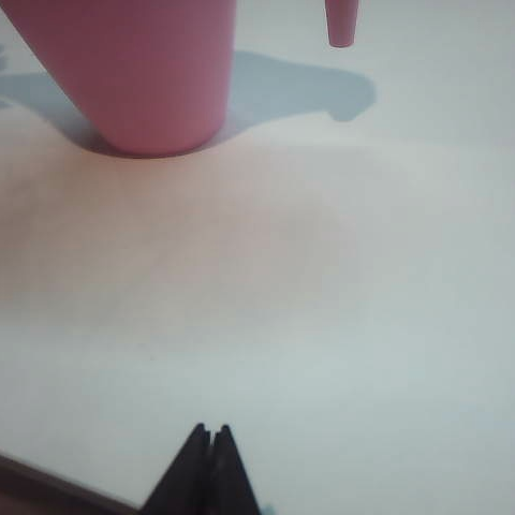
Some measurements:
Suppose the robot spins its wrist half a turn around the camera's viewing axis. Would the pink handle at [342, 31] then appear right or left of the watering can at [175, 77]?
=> Left
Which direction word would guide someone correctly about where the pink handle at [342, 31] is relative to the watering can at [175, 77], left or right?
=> Right
